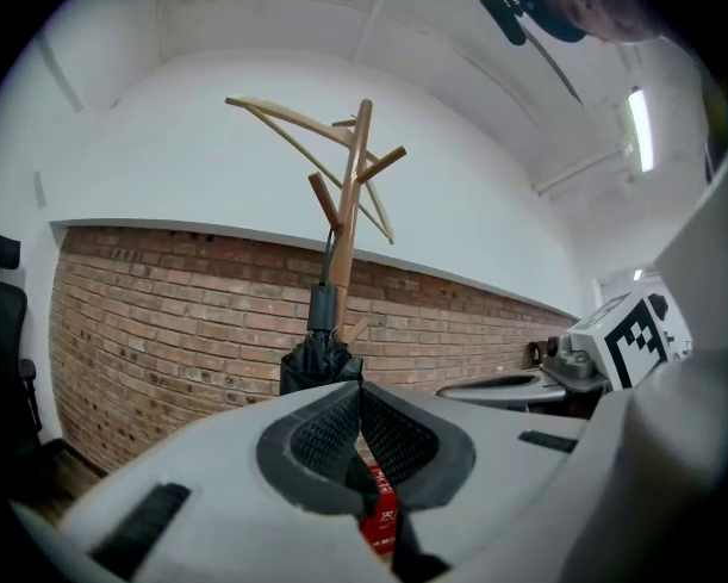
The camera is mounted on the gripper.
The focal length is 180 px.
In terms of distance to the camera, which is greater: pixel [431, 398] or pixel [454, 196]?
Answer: Pixel [454, 196].
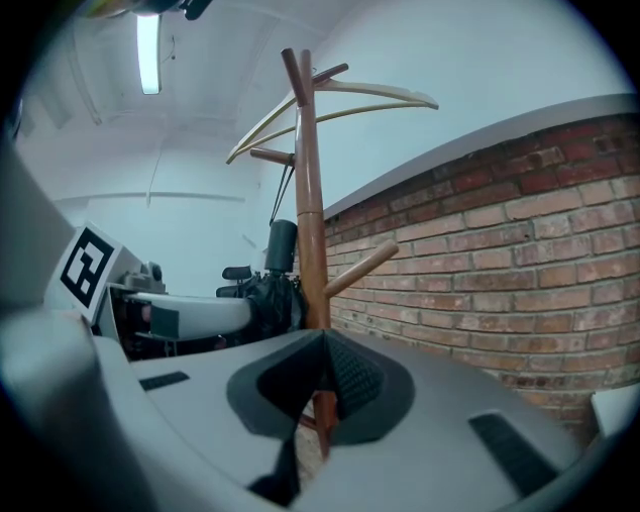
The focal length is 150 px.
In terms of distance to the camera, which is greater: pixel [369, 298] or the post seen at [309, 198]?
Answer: Pixel [369, 298].
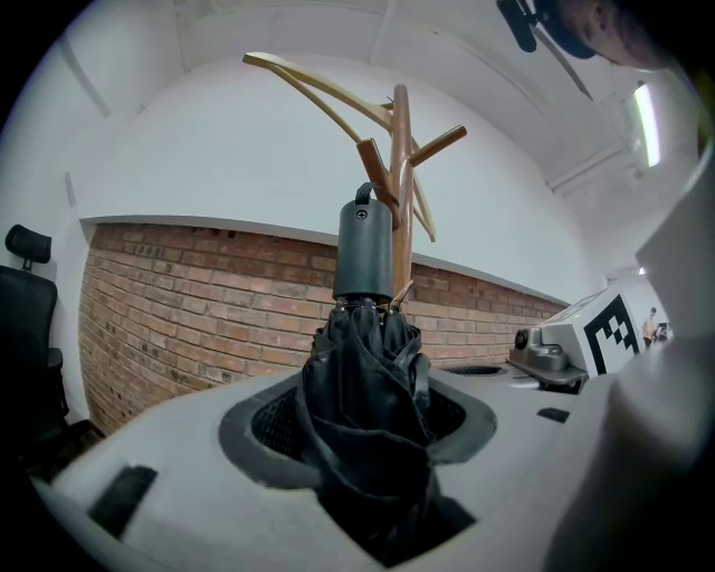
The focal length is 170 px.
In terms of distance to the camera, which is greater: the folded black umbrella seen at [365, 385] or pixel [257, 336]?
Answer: Pixel [257, 336].
